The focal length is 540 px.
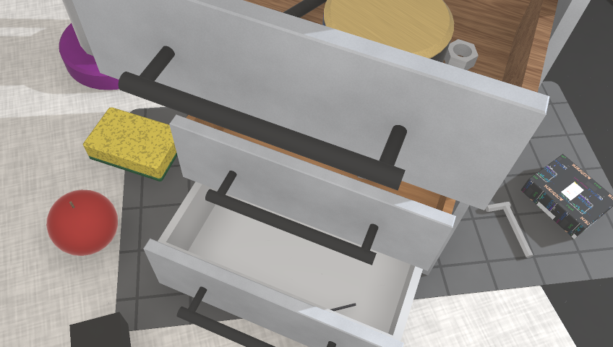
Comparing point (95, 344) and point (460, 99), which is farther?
point (95, 344)

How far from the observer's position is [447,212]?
45.5 cm

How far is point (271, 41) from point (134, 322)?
41.0cm

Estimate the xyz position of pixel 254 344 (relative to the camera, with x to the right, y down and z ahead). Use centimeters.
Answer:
(-4.9, 16.1, 50.5)

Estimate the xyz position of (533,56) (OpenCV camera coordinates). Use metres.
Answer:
(0.118, -0.061, 0.280)

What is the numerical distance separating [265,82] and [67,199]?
37.2cm

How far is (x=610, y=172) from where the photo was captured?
1793mm

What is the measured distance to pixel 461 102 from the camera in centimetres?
25.2

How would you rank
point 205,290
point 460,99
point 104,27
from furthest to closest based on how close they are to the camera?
1. point 205,290
2. point 104,27
3. point 460,99

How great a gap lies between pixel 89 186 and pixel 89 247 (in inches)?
4.46

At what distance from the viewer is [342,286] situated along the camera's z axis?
0.591 meters

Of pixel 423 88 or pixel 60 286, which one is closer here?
pixel 423 88

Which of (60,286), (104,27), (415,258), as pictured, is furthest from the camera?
(60,286)

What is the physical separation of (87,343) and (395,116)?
0.403 metres

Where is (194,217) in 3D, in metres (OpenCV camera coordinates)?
(-0.122, 0.049, 0.590)

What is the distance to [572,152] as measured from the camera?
28.54 inches

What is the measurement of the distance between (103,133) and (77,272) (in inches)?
6.83

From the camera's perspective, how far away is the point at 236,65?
11.57 inches

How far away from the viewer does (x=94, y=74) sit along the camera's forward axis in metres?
0.721

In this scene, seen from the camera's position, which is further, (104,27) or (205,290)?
(205,290)

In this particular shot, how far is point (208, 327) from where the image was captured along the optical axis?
1.685 feet

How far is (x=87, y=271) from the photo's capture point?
1.971ft

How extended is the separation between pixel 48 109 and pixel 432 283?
0.547 m
